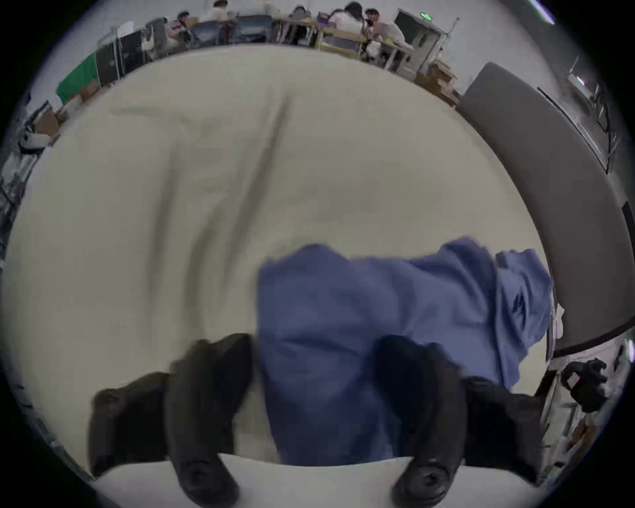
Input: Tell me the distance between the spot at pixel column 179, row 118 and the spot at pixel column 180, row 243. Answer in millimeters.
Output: 207 millimeters.
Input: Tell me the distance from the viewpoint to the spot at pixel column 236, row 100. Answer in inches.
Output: 7.9 inches.
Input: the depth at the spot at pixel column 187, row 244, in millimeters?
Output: 113 millimeters.
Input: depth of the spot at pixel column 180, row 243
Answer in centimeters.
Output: 11.2 centimeters.
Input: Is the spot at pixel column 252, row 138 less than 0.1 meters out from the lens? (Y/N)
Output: N.
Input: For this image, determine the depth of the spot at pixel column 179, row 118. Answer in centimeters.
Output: 16.4 centimeters.
